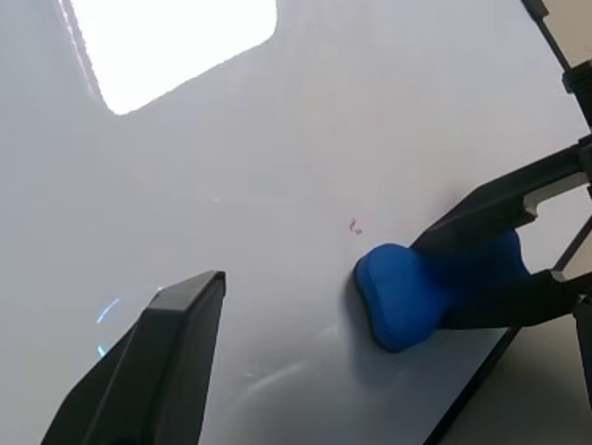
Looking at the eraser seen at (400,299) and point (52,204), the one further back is the eraser seen at (400,299).
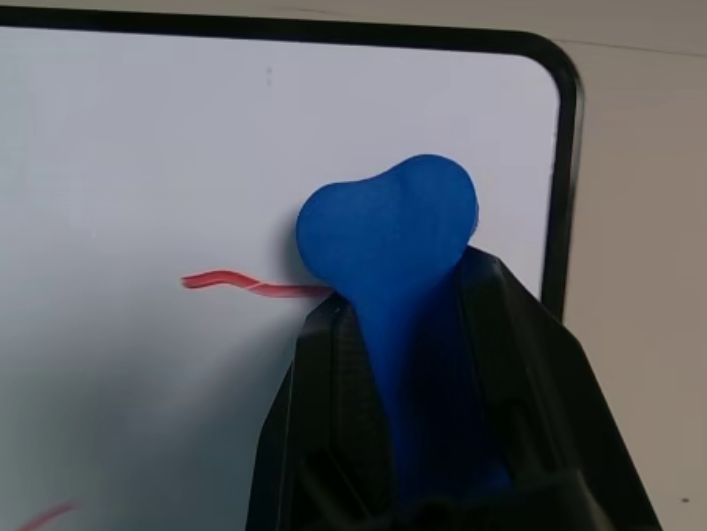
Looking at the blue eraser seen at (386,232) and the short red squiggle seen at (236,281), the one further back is the short red squiggle.
